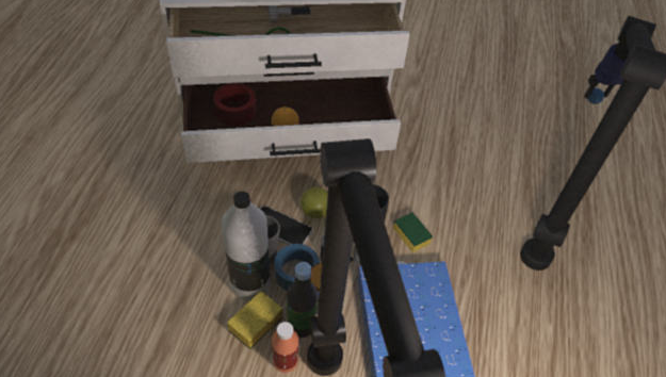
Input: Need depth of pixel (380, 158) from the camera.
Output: The camera is 5.4 feet from pixel (380, 158).
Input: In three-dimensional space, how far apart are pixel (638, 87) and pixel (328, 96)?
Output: Around 2.6 feet.
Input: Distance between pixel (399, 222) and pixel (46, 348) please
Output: Just about 2.7 feet.
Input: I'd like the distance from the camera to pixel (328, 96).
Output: Around 5.3 feet.
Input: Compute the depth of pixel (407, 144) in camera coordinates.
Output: About 5.5 feet.
